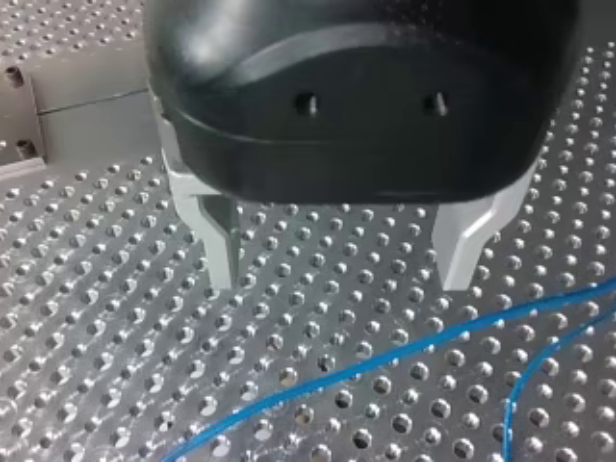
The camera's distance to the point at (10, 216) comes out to 0.335 m.
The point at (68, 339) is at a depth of 0.286 m.
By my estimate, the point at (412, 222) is 0.341 m from the camera.
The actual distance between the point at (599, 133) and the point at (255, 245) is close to 0.243 m.
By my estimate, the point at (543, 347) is 0.292 m from the camera.
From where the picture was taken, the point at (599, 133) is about 0.394 m away.
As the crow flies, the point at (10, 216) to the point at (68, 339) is 0.095 m.
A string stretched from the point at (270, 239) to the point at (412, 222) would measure 0.084 m.
